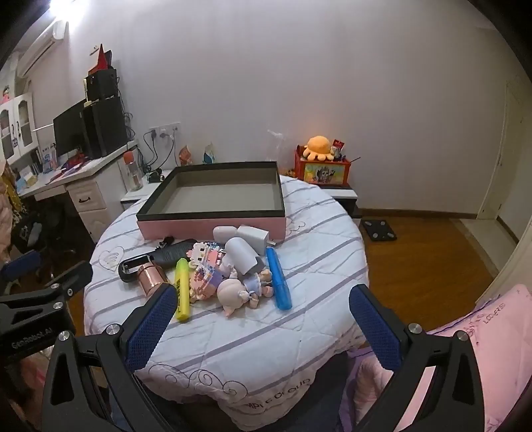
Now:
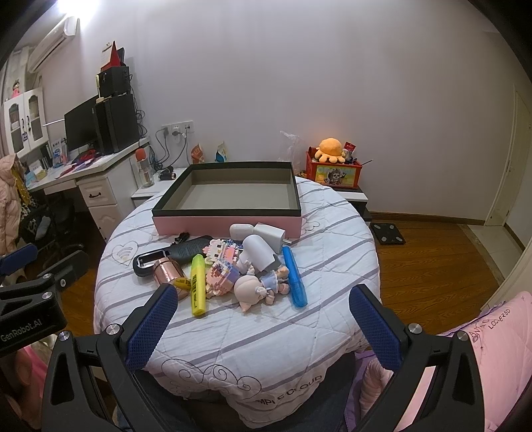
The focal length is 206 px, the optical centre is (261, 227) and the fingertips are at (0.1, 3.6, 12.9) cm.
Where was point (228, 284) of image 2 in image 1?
[211, 289]
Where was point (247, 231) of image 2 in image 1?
[231, 233]
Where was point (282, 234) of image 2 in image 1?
[265, 236]
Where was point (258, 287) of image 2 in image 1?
[240, 291]
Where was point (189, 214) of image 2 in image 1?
[173, 218]
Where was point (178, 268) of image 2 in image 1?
[162, 273]
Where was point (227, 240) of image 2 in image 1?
[211, 243]
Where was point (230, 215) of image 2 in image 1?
[214, 217]
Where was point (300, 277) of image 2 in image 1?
[284, 279]
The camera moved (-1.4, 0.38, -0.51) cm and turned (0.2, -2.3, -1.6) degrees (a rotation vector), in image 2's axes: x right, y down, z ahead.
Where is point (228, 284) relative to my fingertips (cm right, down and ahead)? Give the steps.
Match in image 1: (211, 289)
Lens distortion: too large to triangulate
Depth ≈ 26.4 cm
Right of the camera ≈ -4.4 cm
Down from the camera ≈ 7.6 cm
From the fingertips = (right, down, depth) - fingertips = (-4.4, 7.6, 26.4) - (0.1, 3.6, 12.9) = (-4.5, 4.0, 13.5) cm
Would the fingertips close on that exact spot? no
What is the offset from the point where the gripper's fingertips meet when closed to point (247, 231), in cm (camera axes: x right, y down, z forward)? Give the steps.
Match in image 1: (231, 233)
Lens distortion: small
Without the rotation = (231, 233) rotated by (-0.2, 2.3, 1.6) degrees = (239, 233)
Parallax in x = 239 - 247 = -8 px, too small to triangulate
Depth ≈ 34.2 cm
Right of the camera = (x - centre x) · depth / focal length = (247 - 261) · 34.2 / 206 = -2.3 cm
Down from the camera = (y - centre y) · depth / focal length = (231 - 227) · 34.2 / 206 = 0.7 cm
From the fingertips = (right, down, depth) - fingertips = (-2.3, 0.7, 34.2) - (0.1, 3.6, 12.9) = (-2.4, -2.9, 21.3) cm
Would the fingertips close on that exact spot? no
